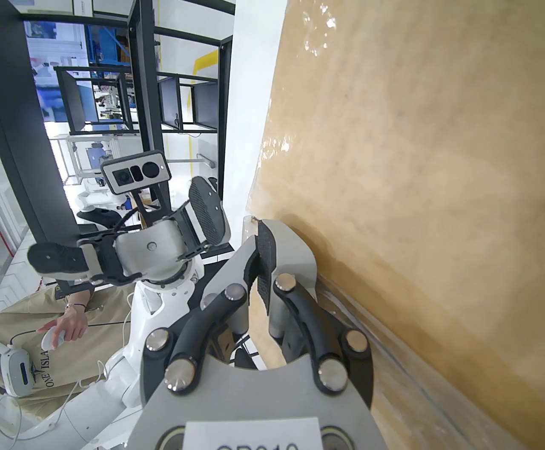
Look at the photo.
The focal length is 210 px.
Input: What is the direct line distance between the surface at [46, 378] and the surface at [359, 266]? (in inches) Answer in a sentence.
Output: The distance separating the surface at [46, 378] and the surface at [359, 266] is roughly 35.7 inches.
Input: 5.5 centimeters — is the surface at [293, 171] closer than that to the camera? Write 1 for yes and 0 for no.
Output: 0
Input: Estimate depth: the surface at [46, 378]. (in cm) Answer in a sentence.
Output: The surface at [46, 378] sits 53.7 centimeters from the camera.
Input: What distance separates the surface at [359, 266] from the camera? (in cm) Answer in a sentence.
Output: The surface at [359, 266] has a depth from the camera of 9.6 centimeters.
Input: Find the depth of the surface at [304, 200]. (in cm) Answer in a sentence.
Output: The surface at [304, 200] appears at a camera distance of 11.8 centimeters.
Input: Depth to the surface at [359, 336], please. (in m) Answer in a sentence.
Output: The surface at [359, 336] lies at roughly 0.069 meters from the camera.
